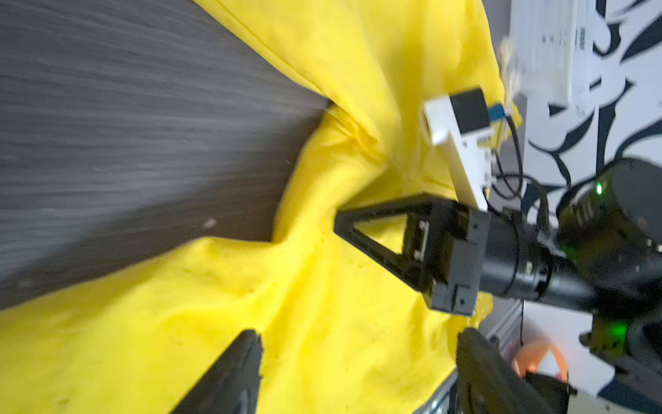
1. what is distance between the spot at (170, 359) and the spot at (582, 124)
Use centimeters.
About 82.1 cm, straight-line.
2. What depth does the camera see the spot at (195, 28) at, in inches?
Its depth is about 6.2 in.
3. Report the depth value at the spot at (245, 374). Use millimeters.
It's 91 mm away.
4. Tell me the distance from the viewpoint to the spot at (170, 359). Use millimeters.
Maybe 166 mm.
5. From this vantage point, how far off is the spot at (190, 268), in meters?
Roughly 0.163 m.
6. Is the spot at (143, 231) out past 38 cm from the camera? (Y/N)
N.
